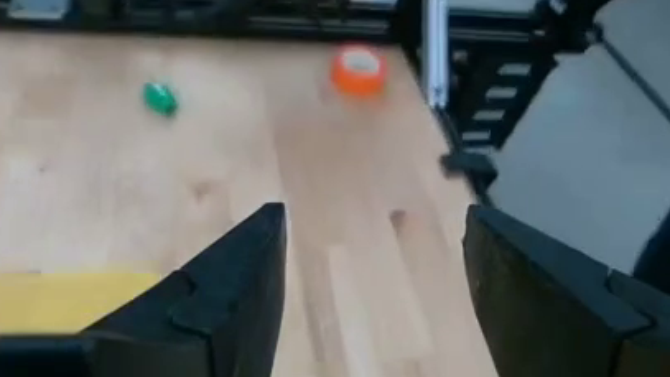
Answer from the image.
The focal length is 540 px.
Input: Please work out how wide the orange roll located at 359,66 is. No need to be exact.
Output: ~6 cm
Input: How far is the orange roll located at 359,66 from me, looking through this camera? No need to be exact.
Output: ~58 cm
